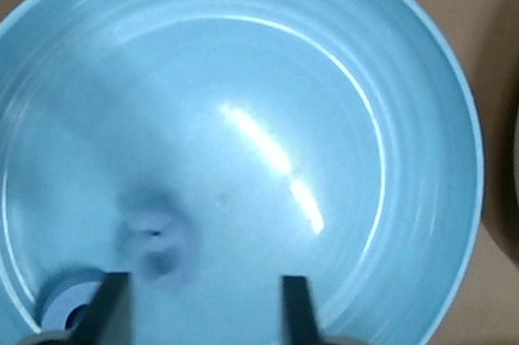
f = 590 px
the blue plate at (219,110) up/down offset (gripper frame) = 0.054 m up
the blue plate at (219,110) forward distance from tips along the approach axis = 0.060 m
